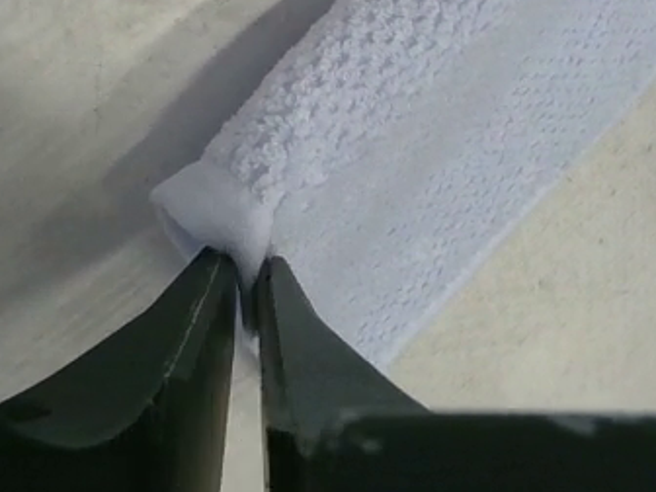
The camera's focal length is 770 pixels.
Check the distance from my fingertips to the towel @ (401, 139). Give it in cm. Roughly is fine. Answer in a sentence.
It's 6 cm.
